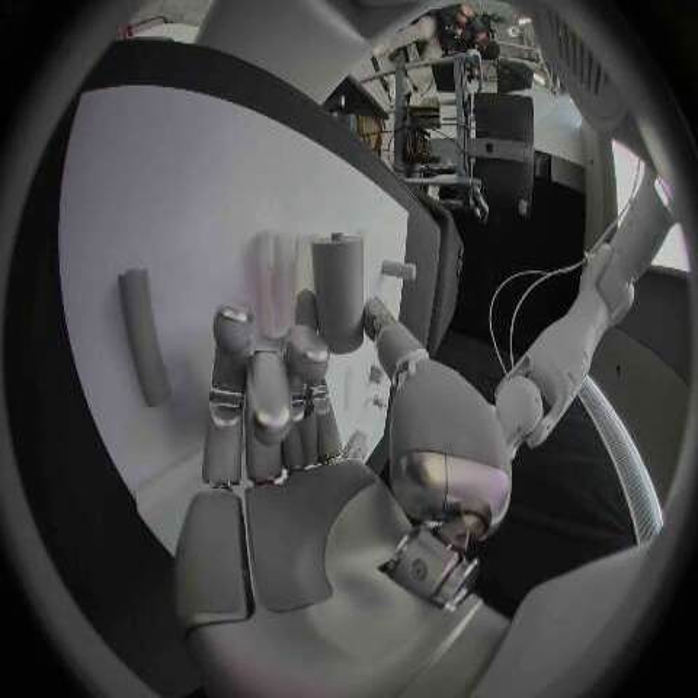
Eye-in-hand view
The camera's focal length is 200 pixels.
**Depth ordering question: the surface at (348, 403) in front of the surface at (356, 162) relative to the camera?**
nope

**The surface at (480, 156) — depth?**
About 0.664 m.

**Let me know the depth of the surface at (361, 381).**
It's 0.263 m away.

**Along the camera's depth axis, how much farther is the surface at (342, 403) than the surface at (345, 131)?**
Estimated 0.091 m.

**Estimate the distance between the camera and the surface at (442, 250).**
Roughly 0.830 m.

